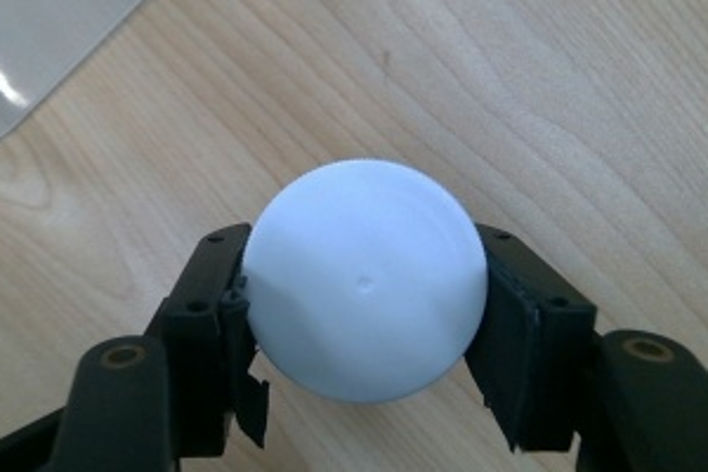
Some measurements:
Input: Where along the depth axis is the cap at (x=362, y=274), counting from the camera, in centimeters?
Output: ~8 cm
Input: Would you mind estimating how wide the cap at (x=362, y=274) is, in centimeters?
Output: ~4 cm
